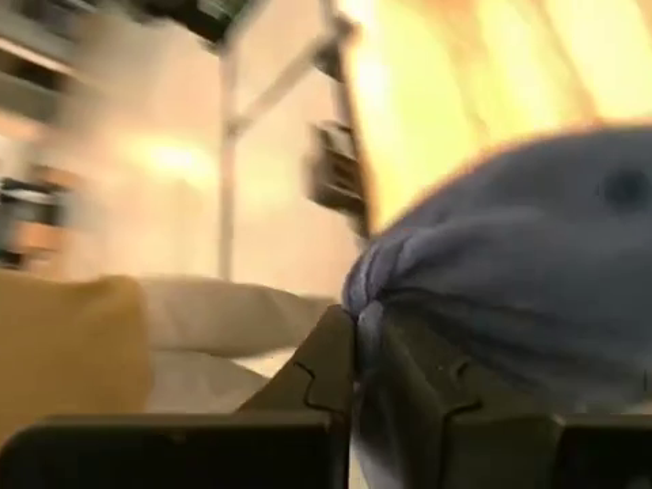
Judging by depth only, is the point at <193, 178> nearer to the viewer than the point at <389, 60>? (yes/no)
No.

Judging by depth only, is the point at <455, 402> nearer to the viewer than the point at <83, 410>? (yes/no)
Yes.

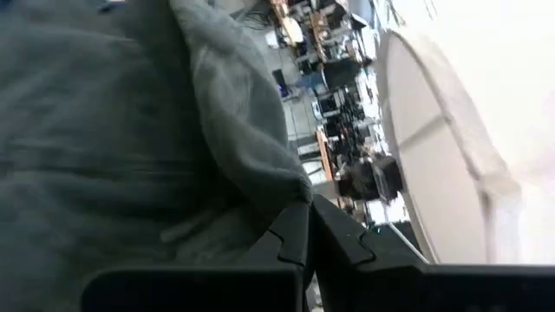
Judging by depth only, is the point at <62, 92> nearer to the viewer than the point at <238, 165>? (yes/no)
No.

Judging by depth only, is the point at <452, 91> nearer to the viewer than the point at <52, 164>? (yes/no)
No.

